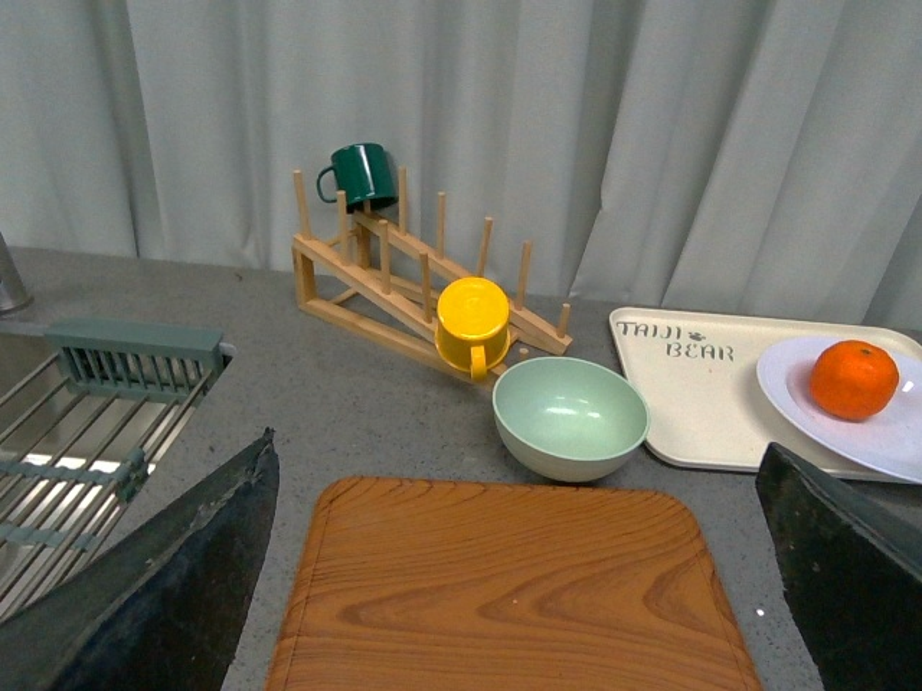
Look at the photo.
Operator: Along the tool's pointing axis, how far past the tip is the wooden board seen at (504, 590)?
Robot: The wooden board: 7.1 inches.
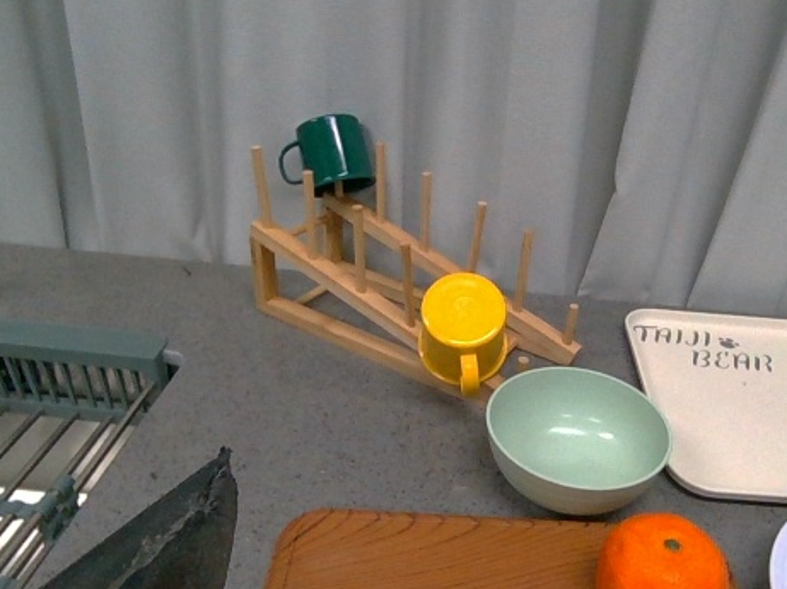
Operator: Along the tool's pointing axis, how far past the tip is the orange?
Robot: The orange: 7.0 inches.
